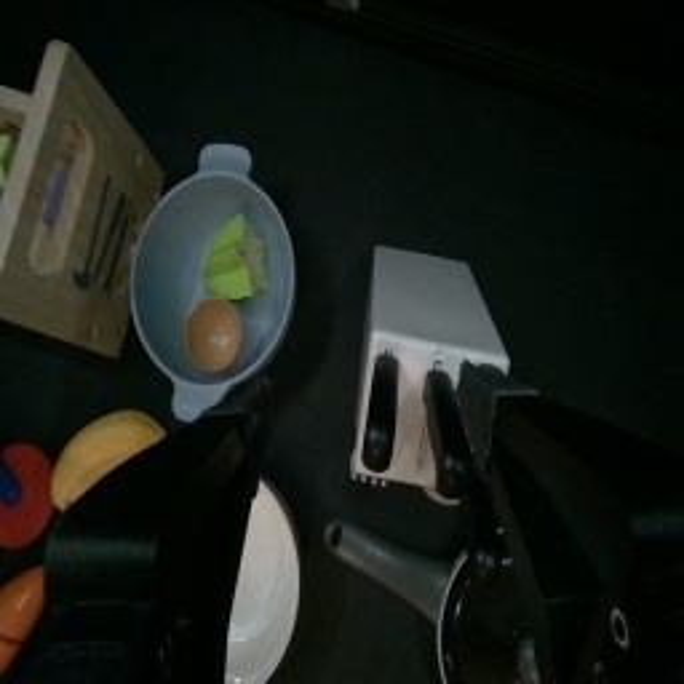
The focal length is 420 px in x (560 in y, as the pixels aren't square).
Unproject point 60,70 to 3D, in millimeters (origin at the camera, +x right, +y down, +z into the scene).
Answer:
(-165, -120, 243)

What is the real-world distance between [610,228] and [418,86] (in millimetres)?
187

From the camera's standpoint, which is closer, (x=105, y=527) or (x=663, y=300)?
(x=105, y=527)

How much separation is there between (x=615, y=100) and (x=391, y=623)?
37.4 cm

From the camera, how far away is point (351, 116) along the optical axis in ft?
1.208

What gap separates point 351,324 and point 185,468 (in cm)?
26.5

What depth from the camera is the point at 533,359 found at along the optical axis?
0.339 metres

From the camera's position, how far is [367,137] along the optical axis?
0.365 m

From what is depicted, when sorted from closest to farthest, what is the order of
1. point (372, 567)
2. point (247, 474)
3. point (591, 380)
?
point (247, 474)
point (372, 567)
point (591, 380)

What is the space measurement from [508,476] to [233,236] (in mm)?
256

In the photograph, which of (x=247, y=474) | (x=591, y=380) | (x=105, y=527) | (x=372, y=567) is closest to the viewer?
(x=105, y=527)

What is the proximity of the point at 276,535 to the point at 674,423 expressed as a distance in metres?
0.322

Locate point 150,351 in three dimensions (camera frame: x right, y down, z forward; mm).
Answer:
(-134, 4, 294)

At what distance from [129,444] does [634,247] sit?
16.69 inches

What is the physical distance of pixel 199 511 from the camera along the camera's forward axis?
3.46 inches

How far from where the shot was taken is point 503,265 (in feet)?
1.144

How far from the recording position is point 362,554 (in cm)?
29.1

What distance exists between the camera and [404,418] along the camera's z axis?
21.1 centimetres

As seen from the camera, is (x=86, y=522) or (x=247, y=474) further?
(x=247, y=474)

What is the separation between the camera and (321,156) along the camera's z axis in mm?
365

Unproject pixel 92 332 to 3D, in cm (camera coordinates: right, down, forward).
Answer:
(-18.7, -0.6, 31.3)

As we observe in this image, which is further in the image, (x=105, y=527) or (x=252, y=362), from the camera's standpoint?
(x=252, y=362)

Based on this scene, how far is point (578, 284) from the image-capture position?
1.131ft
